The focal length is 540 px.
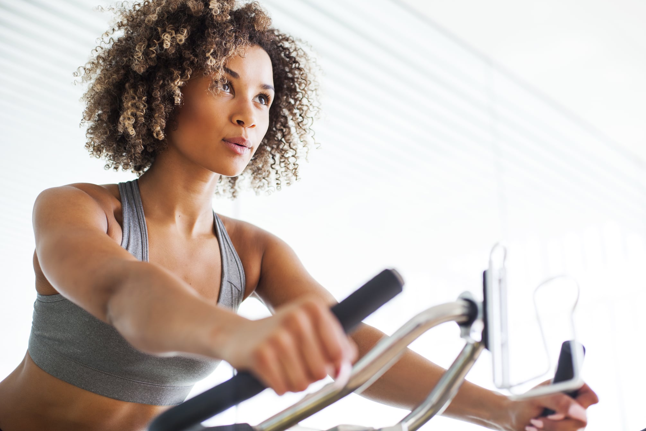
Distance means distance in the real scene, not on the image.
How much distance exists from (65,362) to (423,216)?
3.51 metres

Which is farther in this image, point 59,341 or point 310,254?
point 310,254

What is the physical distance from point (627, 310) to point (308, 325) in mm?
5681

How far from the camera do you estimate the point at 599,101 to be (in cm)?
415

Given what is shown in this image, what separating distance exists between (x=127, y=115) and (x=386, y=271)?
977mm

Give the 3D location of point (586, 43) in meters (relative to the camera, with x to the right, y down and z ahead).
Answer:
(1.73, -1.12, 3.50)

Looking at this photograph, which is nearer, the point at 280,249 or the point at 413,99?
the point at 280,249

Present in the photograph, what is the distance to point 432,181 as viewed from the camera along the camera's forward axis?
13.8 feet

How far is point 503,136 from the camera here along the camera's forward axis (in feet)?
14.0

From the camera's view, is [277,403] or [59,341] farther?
[277,403]

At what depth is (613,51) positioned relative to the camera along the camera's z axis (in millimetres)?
3583

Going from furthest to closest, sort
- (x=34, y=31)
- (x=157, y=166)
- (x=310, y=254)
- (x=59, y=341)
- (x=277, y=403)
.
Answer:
(x=310, y=254) → (x=277, y=403) → (x=34, y=31) → (x=157, y=166) → (x=59, y=341)

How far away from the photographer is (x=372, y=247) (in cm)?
421

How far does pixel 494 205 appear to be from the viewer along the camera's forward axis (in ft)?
14.8

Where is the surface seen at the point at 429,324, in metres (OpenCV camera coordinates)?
(0.13, 0.13, 0.64)

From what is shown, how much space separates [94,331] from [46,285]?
14cm

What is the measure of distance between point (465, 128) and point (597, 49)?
3.30ft

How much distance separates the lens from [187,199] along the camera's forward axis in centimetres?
129

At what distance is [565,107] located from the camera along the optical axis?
430 centimetres

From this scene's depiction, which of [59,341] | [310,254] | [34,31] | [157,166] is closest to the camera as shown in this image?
[59,341]

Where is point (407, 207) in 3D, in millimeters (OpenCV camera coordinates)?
(667, -66, 4222)

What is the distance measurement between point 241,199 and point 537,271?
297 cm

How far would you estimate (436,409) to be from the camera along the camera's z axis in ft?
2.44
